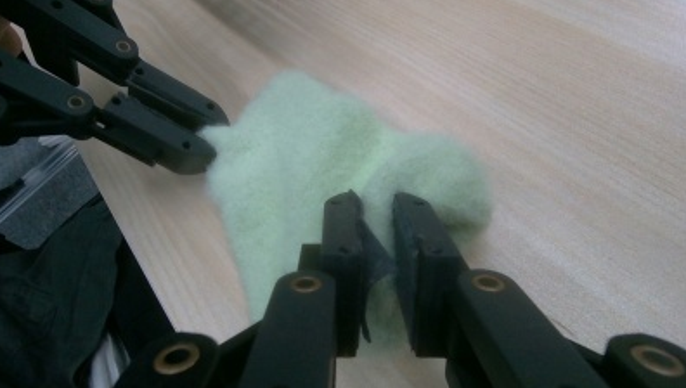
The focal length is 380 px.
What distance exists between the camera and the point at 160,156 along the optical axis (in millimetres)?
144

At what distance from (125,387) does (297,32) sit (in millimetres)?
176

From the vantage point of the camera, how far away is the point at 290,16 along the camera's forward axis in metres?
0.195

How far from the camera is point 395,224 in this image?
0.091 m

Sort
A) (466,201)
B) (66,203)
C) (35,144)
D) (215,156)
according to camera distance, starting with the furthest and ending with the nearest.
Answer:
(35,144), (66,203), (215,156), (466,201)

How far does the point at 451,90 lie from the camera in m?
0.149

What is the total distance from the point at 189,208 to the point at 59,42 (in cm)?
7.8

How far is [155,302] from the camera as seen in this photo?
0.756 ft

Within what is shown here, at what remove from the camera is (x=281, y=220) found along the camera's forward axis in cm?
11.3

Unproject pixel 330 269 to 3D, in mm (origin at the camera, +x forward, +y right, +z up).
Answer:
(73, -3, -15)

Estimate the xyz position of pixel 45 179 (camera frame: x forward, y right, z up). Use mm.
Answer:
(1192, -957, 48)

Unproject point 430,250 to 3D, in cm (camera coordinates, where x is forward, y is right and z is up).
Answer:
(7.3, 1.7, -1.1)

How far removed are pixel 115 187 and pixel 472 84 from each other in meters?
0.167

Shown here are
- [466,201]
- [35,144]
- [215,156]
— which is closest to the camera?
[466,201]

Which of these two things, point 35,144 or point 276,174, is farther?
point 35,144

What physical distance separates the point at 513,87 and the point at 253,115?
0.099 metres

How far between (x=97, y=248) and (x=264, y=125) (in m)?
0.199

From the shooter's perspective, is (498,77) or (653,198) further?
(498,77)

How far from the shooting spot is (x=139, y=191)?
6.78 inches

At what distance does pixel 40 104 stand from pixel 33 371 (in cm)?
20.2

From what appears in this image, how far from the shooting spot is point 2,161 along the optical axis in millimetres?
1293

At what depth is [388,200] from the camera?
100mm

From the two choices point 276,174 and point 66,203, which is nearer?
point 276,174
